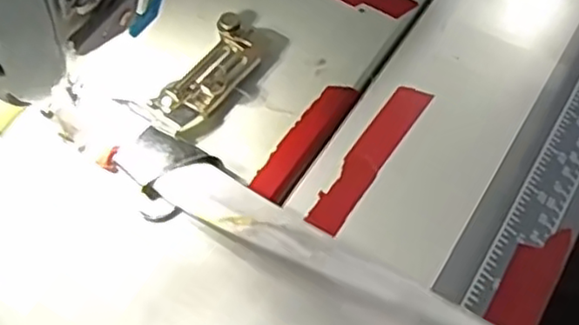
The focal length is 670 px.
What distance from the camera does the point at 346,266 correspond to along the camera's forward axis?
10.29 inches

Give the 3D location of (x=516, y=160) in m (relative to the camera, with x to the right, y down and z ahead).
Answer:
(0.113, -0.001, 0.337)

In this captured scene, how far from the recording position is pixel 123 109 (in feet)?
1.073

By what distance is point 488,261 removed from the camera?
0.292 meters

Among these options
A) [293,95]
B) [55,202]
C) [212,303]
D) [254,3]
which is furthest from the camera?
[254,3]

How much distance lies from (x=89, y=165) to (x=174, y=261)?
0.214 ft

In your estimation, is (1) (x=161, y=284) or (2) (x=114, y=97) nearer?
(1) (x=161, y=284)

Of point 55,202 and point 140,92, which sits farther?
point 140,92

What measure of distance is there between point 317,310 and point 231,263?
1.70 inches

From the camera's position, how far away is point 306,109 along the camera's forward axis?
33.1 cm

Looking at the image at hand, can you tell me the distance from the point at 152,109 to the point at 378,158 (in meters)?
0.112

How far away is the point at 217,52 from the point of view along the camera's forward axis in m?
0.351

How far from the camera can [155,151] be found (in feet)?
1.007

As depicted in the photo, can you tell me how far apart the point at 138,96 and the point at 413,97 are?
13.8cm

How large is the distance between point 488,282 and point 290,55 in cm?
15.2

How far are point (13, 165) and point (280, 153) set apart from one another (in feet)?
0.418

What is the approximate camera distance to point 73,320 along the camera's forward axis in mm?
271

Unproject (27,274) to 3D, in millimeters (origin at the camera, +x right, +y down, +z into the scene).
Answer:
(-112, 48, 285)

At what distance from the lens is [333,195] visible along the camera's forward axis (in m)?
0.308

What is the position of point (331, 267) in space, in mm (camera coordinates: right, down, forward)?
(16, 41, 263)

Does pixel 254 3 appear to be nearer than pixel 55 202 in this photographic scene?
No

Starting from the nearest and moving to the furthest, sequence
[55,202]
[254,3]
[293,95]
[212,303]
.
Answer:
[212,303] < [55,202] < [293,95] < [254,3]

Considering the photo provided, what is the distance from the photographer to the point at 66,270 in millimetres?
287
